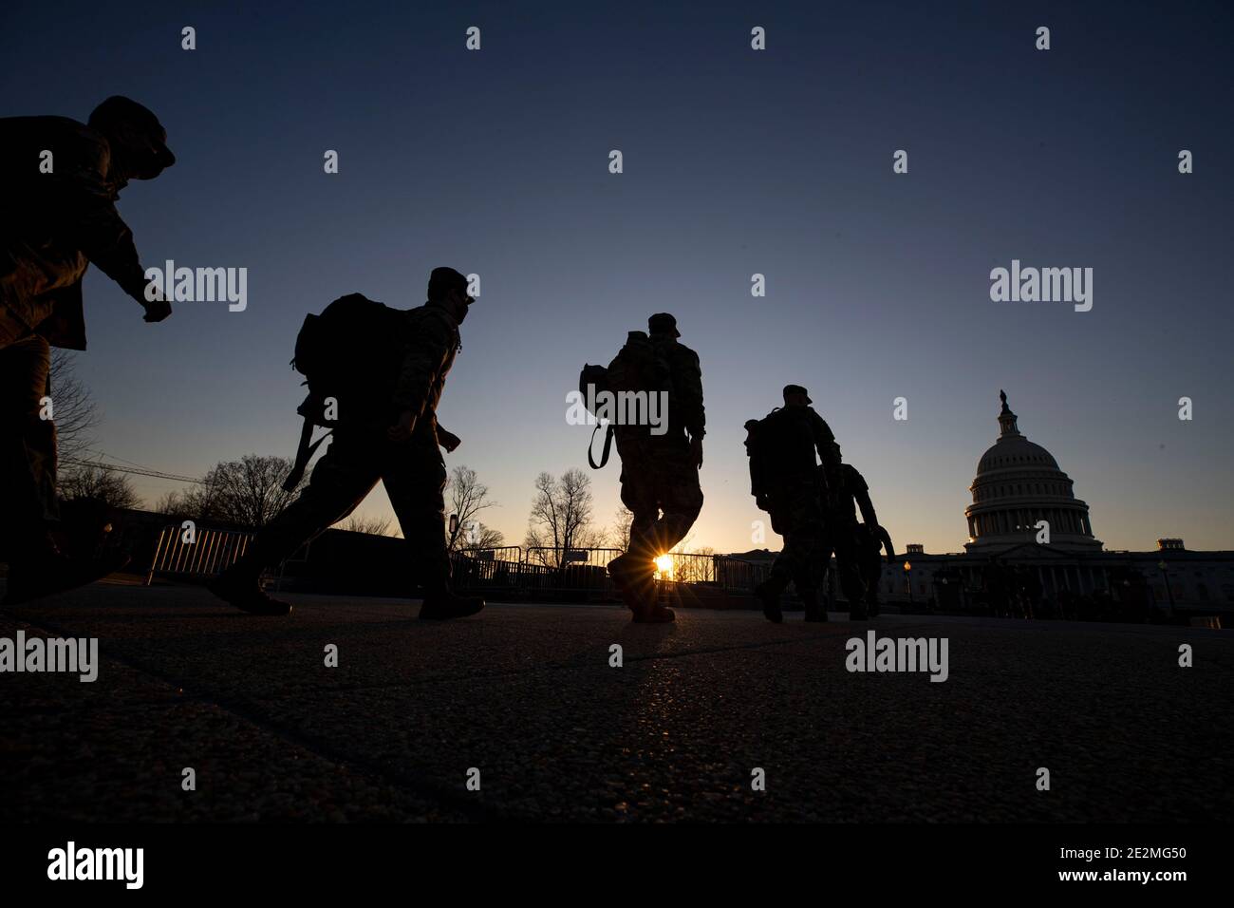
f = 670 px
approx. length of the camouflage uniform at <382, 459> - 1.56 m
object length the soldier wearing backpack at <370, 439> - 1.82 m
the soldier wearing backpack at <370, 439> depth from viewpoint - 3.21 m
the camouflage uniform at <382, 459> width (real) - 0.60 m
